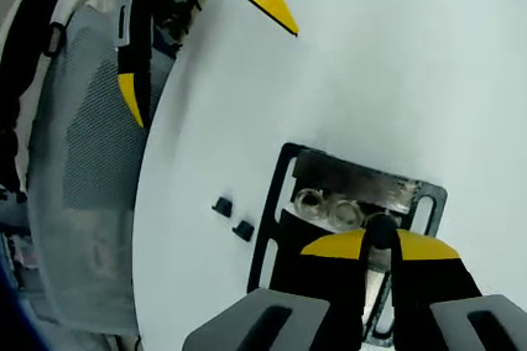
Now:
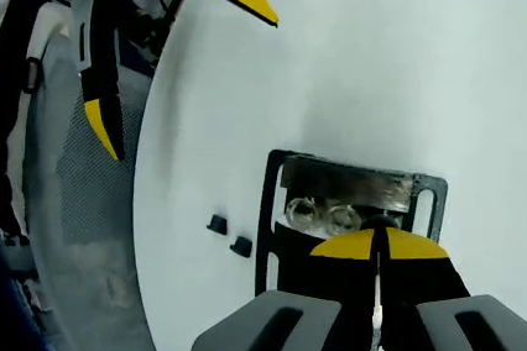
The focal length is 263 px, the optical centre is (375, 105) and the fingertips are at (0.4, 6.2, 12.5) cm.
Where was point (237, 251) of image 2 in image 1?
[239, 234]
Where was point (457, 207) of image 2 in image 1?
[454, 212]
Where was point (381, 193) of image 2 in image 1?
[385, 193]
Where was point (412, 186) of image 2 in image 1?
[414, 190]
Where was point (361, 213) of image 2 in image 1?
[365, 210]
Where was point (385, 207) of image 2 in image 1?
[387, 206]
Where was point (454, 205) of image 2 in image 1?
[452, 211]
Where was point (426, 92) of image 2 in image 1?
[434, 103]
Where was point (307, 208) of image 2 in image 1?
[315, 198]
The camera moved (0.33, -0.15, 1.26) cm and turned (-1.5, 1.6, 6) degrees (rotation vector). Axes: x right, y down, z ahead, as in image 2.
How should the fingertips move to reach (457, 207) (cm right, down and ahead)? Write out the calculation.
Same point in image 1: (454, 212)
Lens distortion: too large to triangulate
Depth by eye ≈ 18.0 cm
Right of the camera ≈ 6.1 cm
Down from the camera ≈ 7.6 cm
From the fingertips = (right, down, depth) − fingertips = (6.1, 7.6, 18.0) − (0.4, 6.2, 12.5) = (5.7, 1.4, 5.5) cm
Is that point where the fingertips would close? no
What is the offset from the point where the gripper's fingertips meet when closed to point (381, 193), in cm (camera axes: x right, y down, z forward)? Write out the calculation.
Same point in image 1: (385, 193)
Lens distortion: small
Without the rotation = (385, 193) rotated by (1.5, -1.6, -6) degrees = (386, 184)
Parallax in y = 184 − 193 = -9 px, too small to triangulate
Depth by eye ≈ 14.5 cm
Right of the camera ≈ 0.4 cm
Down from the camera ≈ 5.0 cm
From the fingertips = (right, down, depth) − fingertips = (0.4, 5.0, 14.5) − (0.4, 6.2, 12.5) = (0.0, -1.2, 2.0) cm
Is that point where the fingertips would close? no
